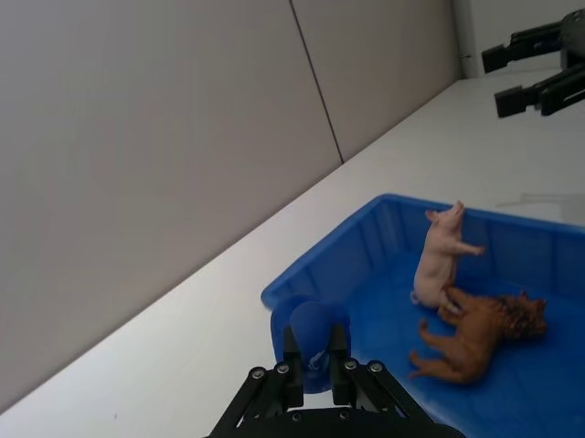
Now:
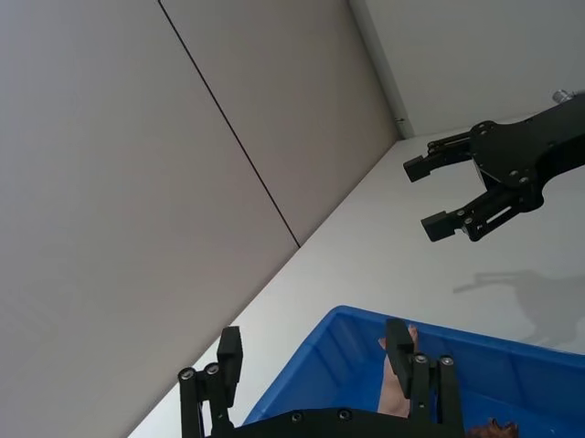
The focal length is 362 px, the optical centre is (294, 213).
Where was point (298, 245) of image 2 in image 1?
[342, 161]
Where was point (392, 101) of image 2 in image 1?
[463, 34]
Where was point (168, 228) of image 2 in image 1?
[227, 113]
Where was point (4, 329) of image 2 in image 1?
[79, 169]
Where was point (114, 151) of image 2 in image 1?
[188, 25]
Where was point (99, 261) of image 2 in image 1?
[163, 128]
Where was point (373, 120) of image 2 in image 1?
[438, 52]
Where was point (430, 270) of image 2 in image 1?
[475, 188]
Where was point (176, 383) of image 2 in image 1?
[215, 258]
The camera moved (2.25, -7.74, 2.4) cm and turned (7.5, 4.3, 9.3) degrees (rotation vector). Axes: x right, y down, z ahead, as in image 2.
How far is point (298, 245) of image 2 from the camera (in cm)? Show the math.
In image 1: (342, 161)
Lens distortion: small
Corrected for the turn = (342, 161) rotated by (-7.5, -4.3, -9.3) degrees = (309, 204)
Shift in y = 204 - 245 = -41 px
Pixels from centre = 204 - 213 = -9 px
Depth = (focal length * move down - pixels from centre * move ahead) / shift = (362 * (-7.74) - (-9) * 2.4) / (-41) = (-2801.88 - (-21.6)) / (-41) = -2780.28 / (-41) = 67.8 cm
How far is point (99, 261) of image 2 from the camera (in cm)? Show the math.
In image 1: (163, 128)
Lens distortion: small
Corrected for the turn = (163, 128) rotated by (-7.5, -4.3, -9.3) degrees = (126, 199)
Shift in y = 199 - 261 = -62 px
Pixels from centre = 199 - 213 = -14 px
Depth = (focal length * move down - pixels from centre * move ahead) / shift = (362 * (-7.74) - (-14) * 2.4) / (-62) = (-2801.88 - (-33.6)) / (-62) = -2768.28 / (-62) = 44.6 cm
